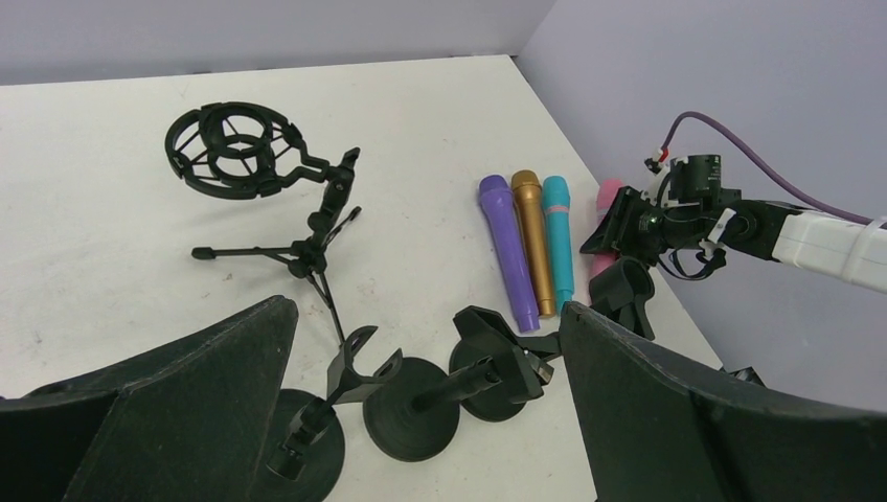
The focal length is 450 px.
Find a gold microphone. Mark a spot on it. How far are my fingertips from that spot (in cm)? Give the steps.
Where the fingertips would meet: pixel (425, 308), depth ≈ 14.9 cm
Gold microphone: pixel (525, 182), depth ≈ 69.6 cm
Forward = object depth − fingertip depth = 69.6 − 14.9 = 54.7 cm
Right of the fingertips ≈ 13.5 cm
Down from the fingertips ≈ -13.1 cm
Distance = √(forward² + right² + down²) = √(54.7² + 13.5² + (-13.1)²) = 57.8 cm
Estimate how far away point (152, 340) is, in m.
0.42
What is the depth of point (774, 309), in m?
0.72
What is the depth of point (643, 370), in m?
0.09
